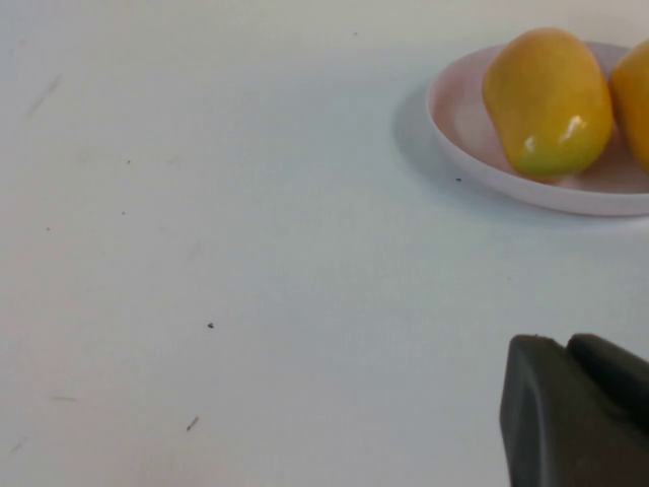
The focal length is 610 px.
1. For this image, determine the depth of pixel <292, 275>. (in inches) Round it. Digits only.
12
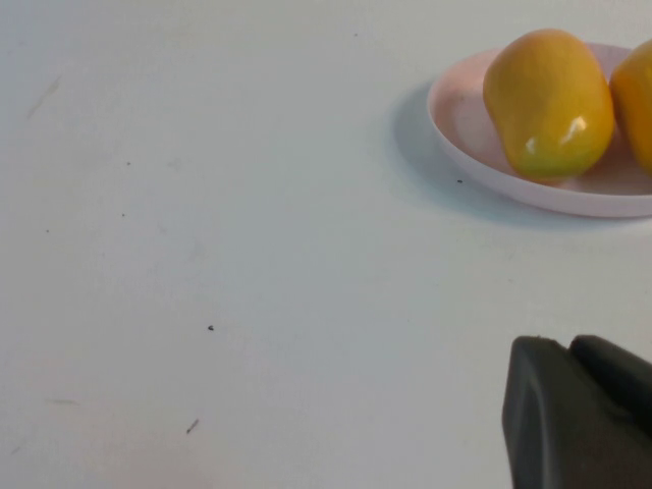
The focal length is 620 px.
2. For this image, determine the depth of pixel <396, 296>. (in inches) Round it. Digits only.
12
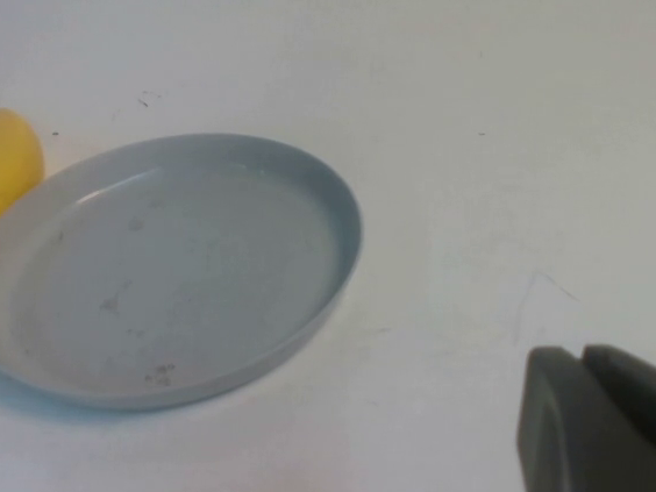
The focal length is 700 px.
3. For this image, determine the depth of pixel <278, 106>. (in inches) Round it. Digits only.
18
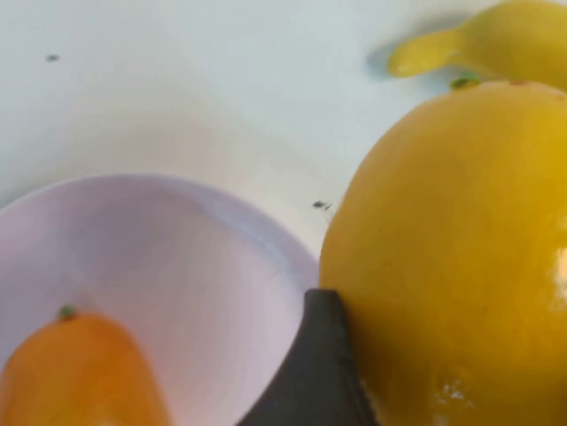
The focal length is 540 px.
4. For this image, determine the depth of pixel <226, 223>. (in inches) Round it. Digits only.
9
